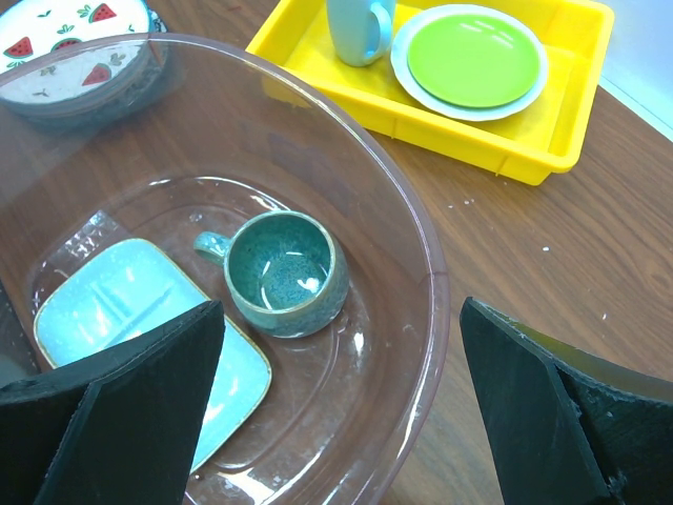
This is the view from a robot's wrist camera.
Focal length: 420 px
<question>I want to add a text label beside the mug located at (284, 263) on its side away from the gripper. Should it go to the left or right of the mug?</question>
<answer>Left.</answer>
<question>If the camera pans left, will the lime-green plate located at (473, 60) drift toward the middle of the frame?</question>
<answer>No.</answer>
